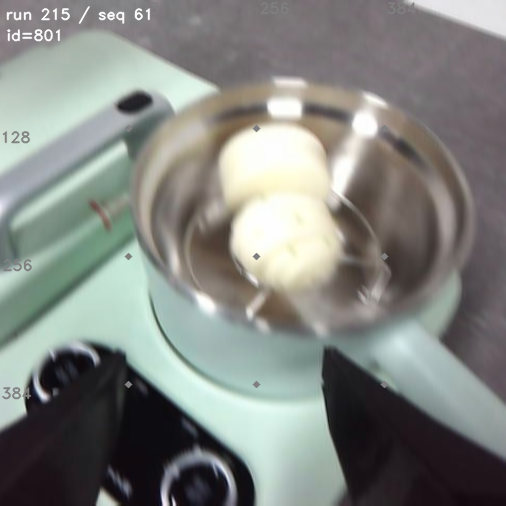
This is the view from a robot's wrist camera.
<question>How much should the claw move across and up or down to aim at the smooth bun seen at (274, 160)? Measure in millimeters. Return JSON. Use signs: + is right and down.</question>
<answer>{"right_mm": 27, "down_mm": -26}</answer>
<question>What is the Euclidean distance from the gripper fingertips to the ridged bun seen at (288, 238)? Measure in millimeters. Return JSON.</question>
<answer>{"estimate_mm": 109}</answer>
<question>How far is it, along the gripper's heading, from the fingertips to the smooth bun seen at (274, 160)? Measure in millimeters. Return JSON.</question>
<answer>{"estimate_mm": 146}</answer>
